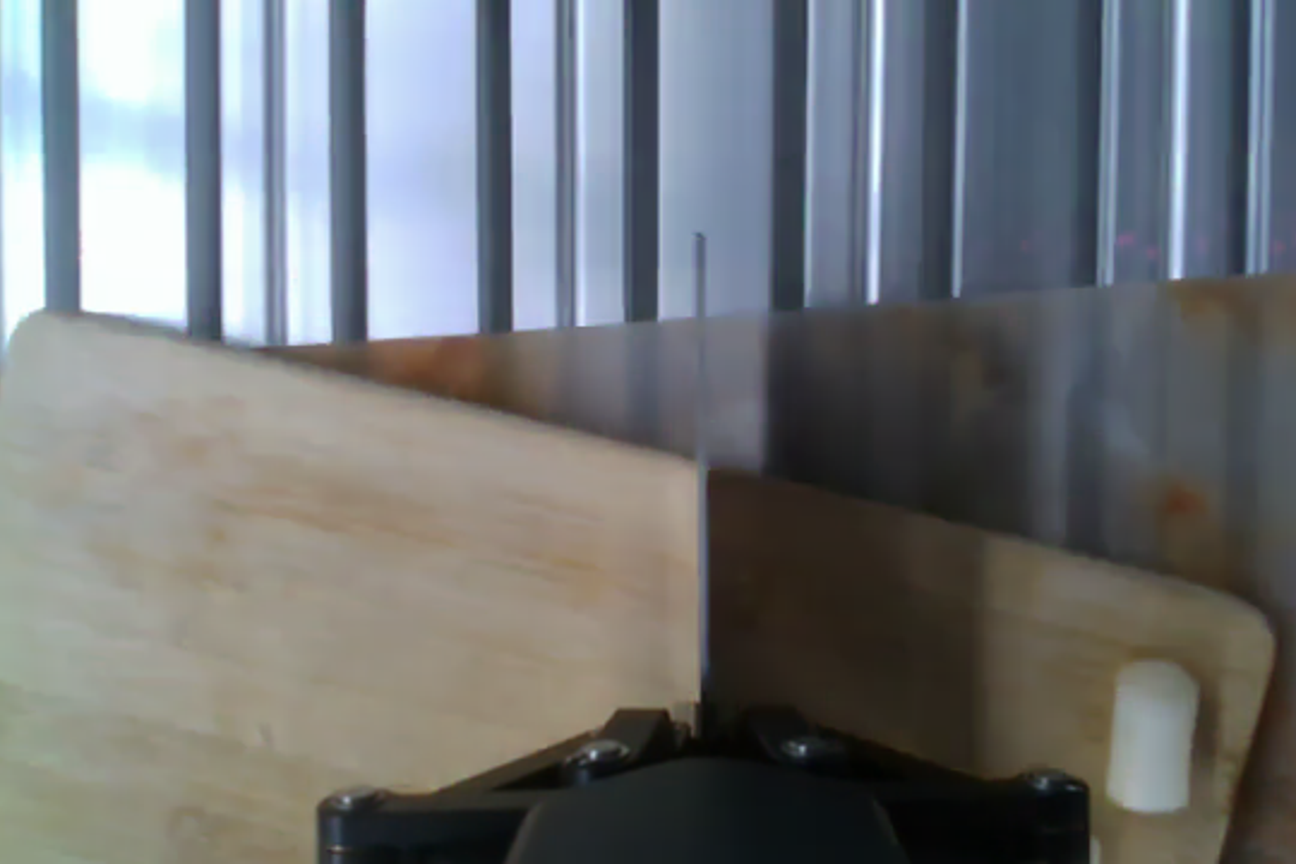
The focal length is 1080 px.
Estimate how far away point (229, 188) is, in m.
0.302
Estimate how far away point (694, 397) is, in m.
0.283
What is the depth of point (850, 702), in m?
0.277
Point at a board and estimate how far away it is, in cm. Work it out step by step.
Position in the image: (942, 634)
Edges: (714, 611), (1249, 747)
Size in pixels = sqrt((1249 - 714)^2 + (747 - 611)^2) = 552 px
Real size ≈ 13.8 cm
Distance = focal length * real size / size in pixels = 1080 * 13.8 / 552 = 27.0 cm
